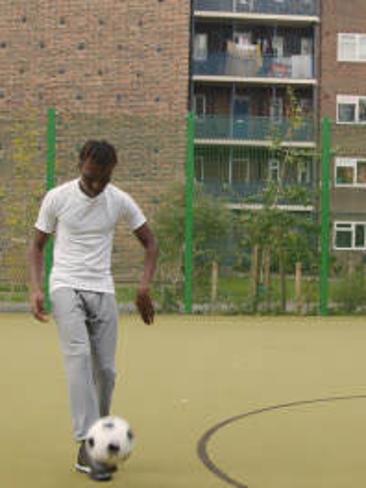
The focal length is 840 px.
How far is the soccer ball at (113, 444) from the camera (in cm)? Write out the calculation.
Edges: (110, 415), (110, 466)
Actual size ≈ 23.7 cm
Size in pixels = 466 - 415 = 51 px
Depth = focal length × actual size / size in pixels = 840 × 23.7 / 51 = 390.4 cm
